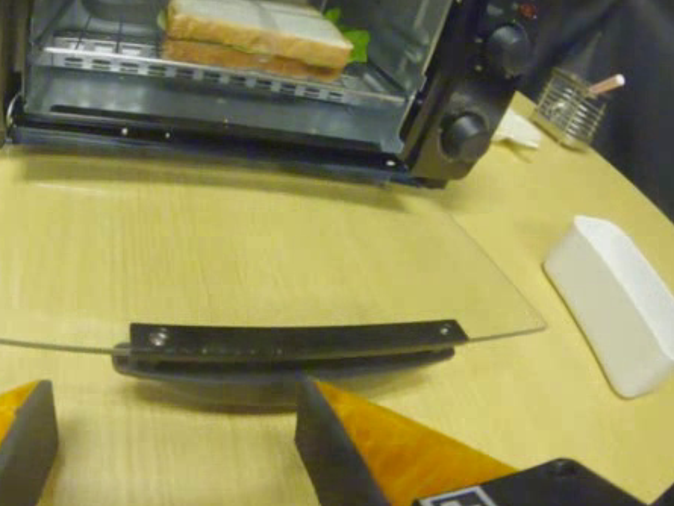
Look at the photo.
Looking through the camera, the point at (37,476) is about 4.2 in away.
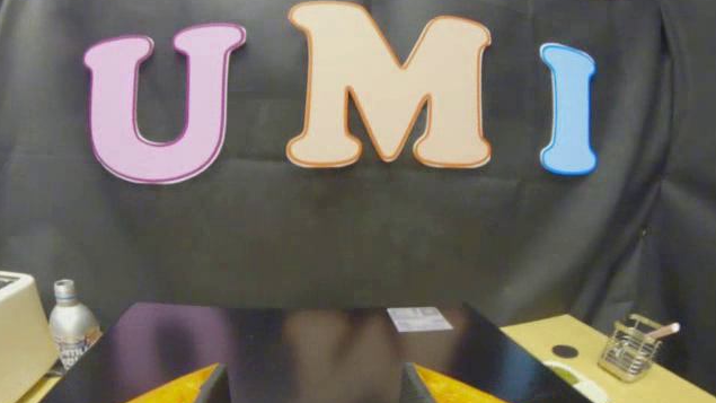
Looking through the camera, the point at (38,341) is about 13.0 in away.
